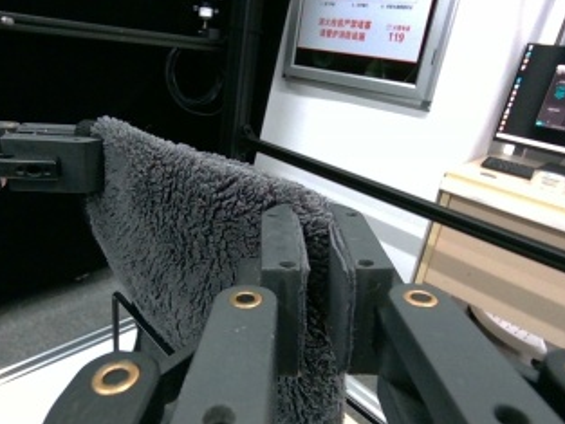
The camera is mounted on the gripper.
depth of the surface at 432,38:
120.3 cm
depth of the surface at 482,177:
128.0 cm
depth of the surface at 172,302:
16.2 cm
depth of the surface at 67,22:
101.5 cm
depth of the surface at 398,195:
108.2 cm
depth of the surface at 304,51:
152.6 cm
